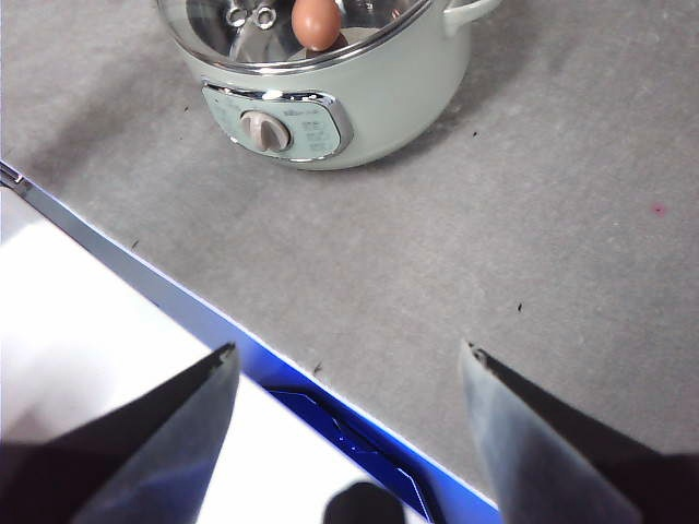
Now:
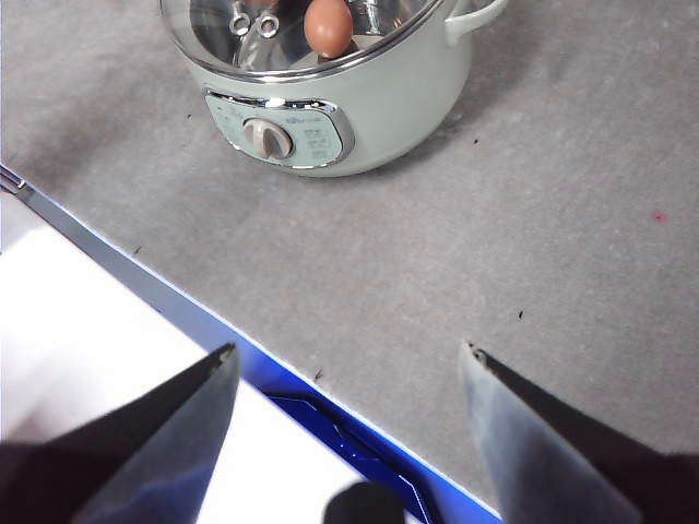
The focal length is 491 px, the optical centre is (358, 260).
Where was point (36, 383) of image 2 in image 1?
[35, 378]
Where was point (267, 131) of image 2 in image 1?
[264, 124]
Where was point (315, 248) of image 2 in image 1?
[313, 241]
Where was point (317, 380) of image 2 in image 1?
[316, 373]
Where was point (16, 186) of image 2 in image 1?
[14, 180]
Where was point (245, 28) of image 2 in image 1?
[241, 20]
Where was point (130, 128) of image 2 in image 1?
[127, 121]
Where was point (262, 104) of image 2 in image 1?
[259, 96]
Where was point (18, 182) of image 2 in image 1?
[15, 177]
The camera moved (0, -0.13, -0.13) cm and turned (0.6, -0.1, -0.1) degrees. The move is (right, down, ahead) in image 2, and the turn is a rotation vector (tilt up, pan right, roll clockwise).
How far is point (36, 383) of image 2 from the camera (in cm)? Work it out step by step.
Match in image 1: (35, 378)
Lens distortion: small
Without the rotation = (35, 378) rotated by (-0.6, 0.1, 0.1) degrees = (35, 383)
Parallax in x = 35 - 36 = -1 px, too small to triangulate
Depth: about 42.0 cm
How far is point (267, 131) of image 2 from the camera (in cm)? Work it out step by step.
Match in image 1: (264, 124)
Lens distortion: small
Without the rotation = (264, 124) rotated by (-0.6, 0.1, 0.1) degrees = (265, 129)
Parallax in x = 265 - 267 = -2 px, too small to triangulate
Depth: about 36.1 cm
